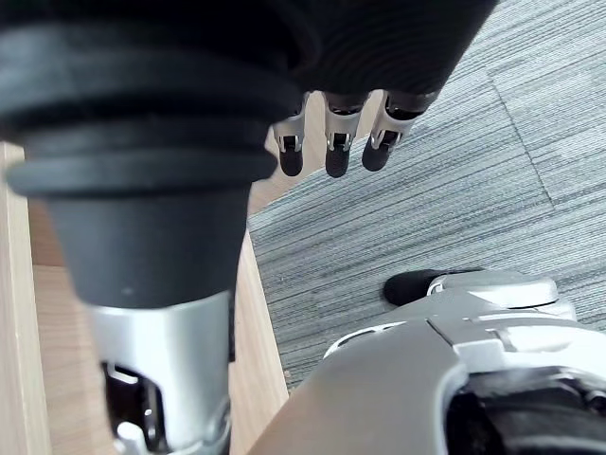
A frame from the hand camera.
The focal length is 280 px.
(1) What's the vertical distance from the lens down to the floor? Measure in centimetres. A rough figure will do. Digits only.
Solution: 63
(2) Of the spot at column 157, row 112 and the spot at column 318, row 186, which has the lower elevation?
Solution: spot at column 318, row 186
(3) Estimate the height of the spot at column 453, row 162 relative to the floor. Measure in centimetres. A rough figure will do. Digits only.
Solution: 0
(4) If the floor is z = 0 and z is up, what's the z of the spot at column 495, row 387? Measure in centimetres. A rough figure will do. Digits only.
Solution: 54
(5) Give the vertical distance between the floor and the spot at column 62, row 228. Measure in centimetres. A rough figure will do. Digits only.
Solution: 59
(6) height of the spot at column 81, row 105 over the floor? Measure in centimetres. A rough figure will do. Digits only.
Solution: 60
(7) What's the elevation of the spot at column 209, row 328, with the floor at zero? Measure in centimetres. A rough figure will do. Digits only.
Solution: 57
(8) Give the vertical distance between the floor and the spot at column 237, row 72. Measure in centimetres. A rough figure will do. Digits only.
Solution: 59
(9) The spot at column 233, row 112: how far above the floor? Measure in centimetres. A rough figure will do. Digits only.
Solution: 59
